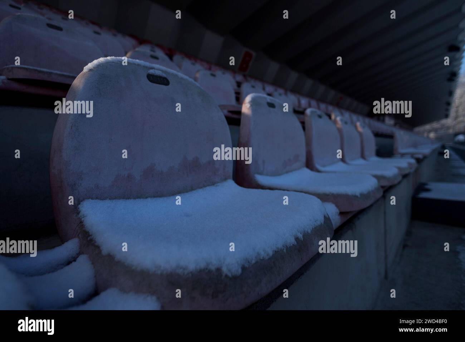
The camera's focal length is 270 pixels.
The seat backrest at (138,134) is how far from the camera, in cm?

It's 57.1 cm away.

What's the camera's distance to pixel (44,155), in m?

That's 0.682 m.

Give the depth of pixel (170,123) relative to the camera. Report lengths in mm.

Approximately 638 mm.

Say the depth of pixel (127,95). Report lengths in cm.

About 57.1 cm.

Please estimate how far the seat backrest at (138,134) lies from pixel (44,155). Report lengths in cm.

It comes to 29.6 cm.

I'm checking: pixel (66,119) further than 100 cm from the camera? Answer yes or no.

No

